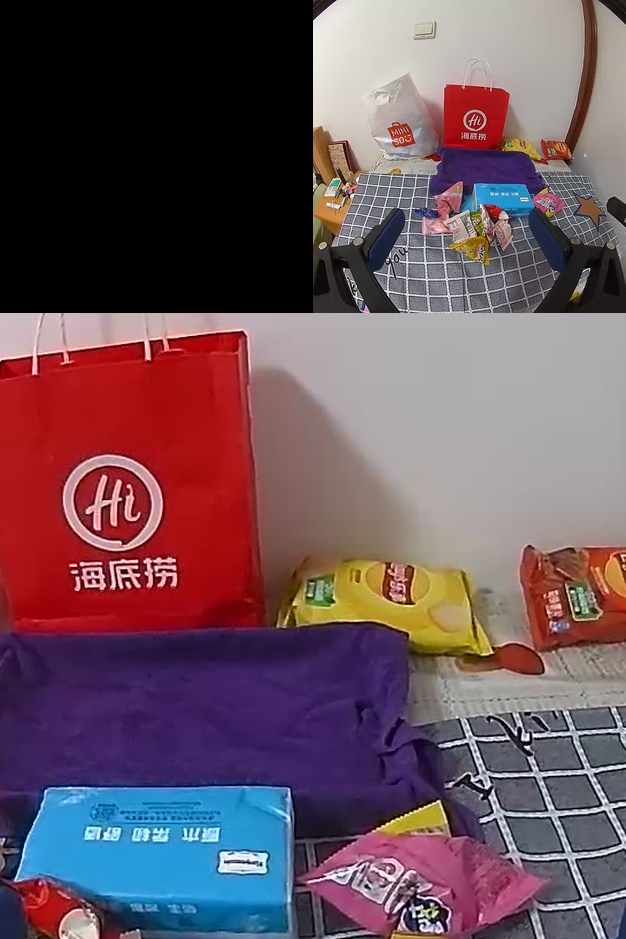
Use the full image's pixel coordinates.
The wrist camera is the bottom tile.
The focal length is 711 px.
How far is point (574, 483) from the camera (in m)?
0.69
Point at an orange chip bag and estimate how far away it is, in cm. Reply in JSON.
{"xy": [614, 593], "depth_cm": 65.8}
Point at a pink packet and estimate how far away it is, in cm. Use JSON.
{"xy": [419, 887], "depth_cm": 36.7}
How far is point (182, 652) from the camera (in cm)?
61.0
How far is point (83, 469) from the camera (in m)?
0.53
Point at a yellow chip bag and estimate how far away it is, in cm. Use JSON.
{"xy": [391, 599], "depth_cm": 64.3}
